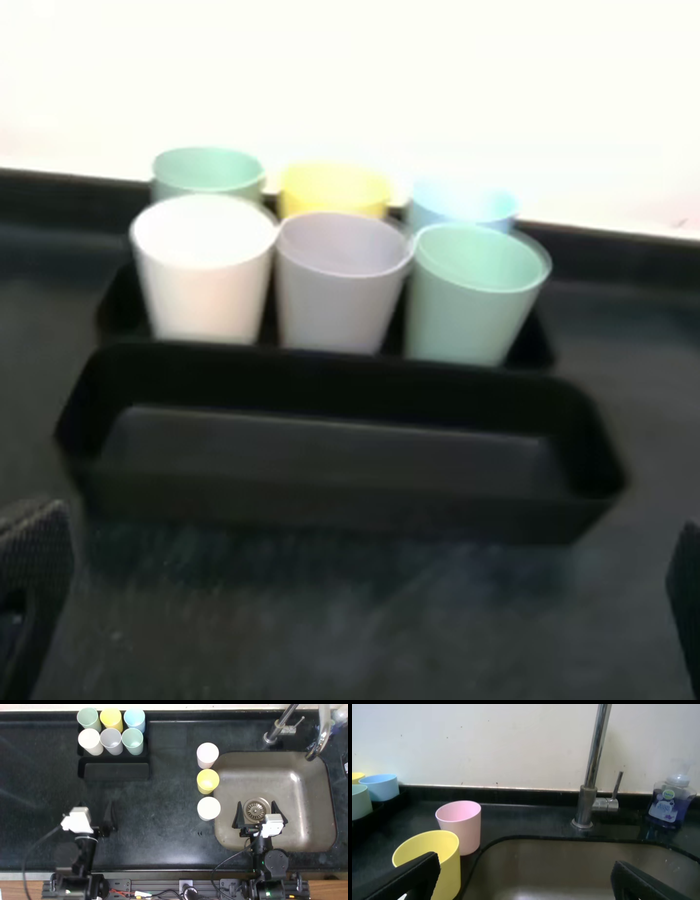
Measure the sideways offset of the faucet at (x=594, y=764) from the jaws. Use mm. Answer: 136 to the right
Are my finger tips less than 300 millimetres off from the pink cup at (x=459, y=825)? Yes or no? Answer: yes
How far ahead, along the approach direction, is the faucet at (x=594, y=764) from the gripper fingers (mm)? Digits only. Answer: 294
